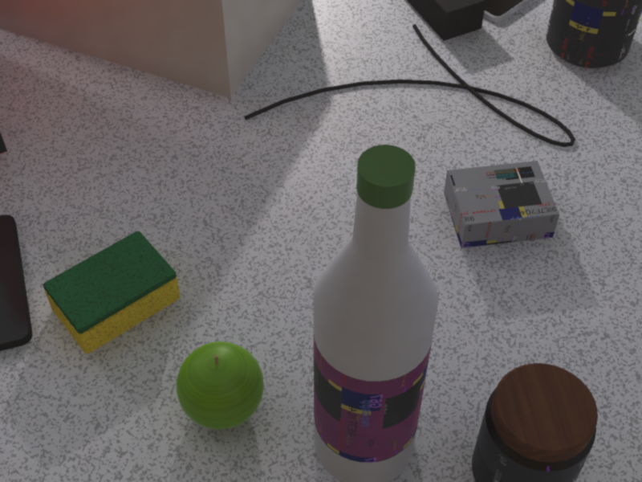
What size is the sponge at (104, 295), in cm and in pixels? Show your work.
True size ≈ 9.6 cm
Opposite edges: (61, 321), (164, 259)
Size in the image = √((164 − 61)² + (321 − 259)²) = 120 px
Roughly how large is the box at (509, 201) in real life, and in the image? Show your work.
True size ≈ 9.0 cm
Opposite edges: (450, 209), (552, 197)
Size in the image = √((552 − 450)² + (209 − 197)²) = 103 px
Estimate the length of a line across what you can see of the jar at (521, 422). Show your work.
True size ≈ 7.5 cm
Opposite edges: (481, 422), (596, 422)
Size in the image = 596 − 481 = 115 px
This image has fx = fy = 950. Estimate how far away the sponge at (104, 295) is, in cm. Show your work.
Distance = focal length × true size ÷ size in the image = 950 × 9.6 ÷ 120 = 76.0 cm
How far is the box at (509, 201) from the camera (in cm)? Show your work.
Distance = focal length × true size ÷ size in the image = 950 × 9.0 ÷ 103 = 83.0 cm
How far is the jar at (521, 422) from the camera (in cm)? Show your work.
Distance = focal length × true size ÷ size in the image = 950 × 7.5 ÷ 115 = 62.0 cm
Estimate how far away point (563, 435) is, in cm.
61.5
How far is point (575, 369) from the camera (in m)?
0.763
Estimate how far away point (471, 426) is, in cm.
73.0
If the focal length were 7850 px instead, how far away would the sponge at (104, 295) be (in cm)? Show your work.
Distance = focal length × true size ÷ size in the image = 7850 × 9.6 ÷ 120 = 628.0 cm
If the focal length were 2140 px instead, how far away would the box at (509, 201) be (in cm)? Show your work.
Distance = focal length × true size ÷ size in the image = 2140 × 9.0 ÷ 103 = 187.0 cm
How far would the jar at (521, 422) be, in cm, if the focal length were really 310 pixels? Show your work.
Distance = focal length × true size ÷ size in the image = 310 × 7.5 ÷ 115 = 20.2 cm
